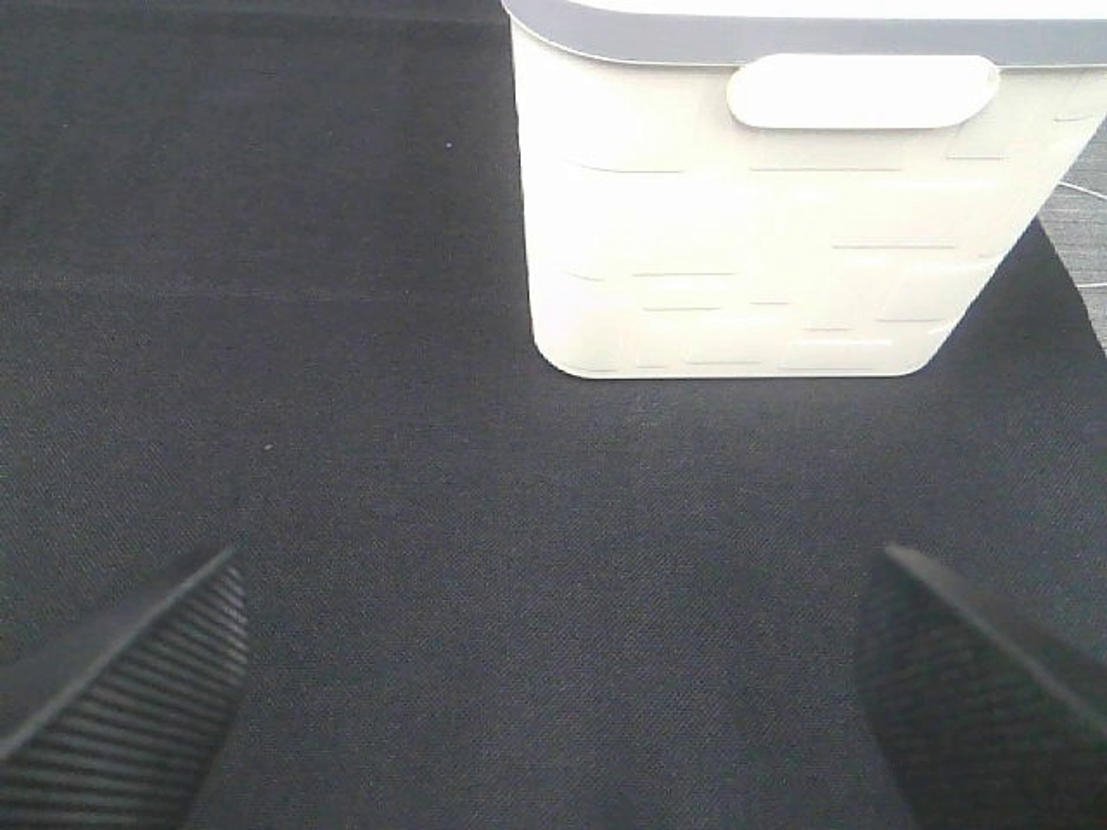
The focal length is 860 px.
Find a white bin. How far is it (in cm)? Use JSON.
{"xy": [742, 261], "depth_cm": 38.0}
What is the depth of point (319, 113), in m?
0.581
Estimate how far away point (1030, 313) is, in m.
0.498
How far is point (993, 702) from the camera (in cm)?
9.0
